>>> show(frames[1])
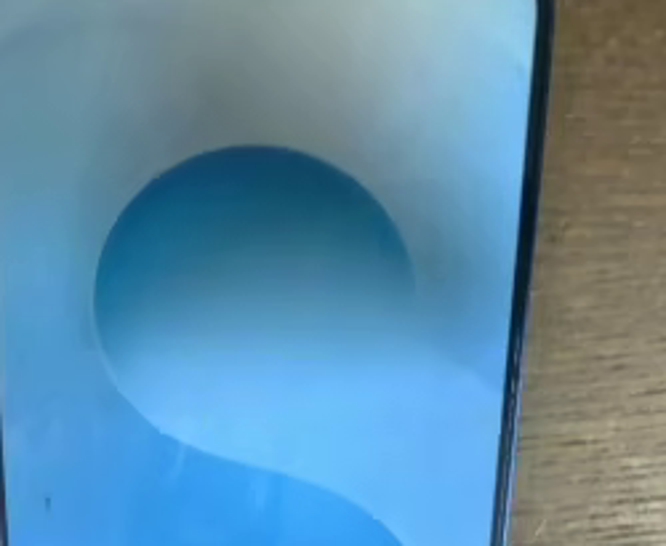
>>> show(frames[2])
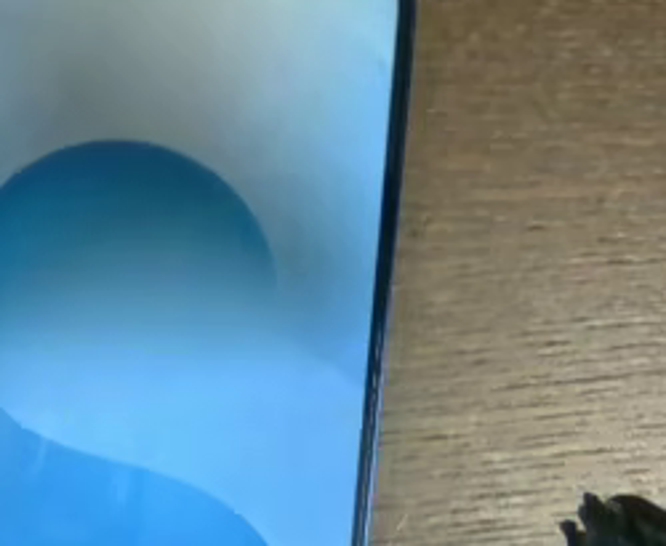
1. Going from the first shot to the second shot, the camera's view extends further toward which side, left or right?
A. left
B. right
B. right
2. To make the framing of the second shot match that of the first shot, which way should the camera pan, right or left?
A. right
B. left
B. left
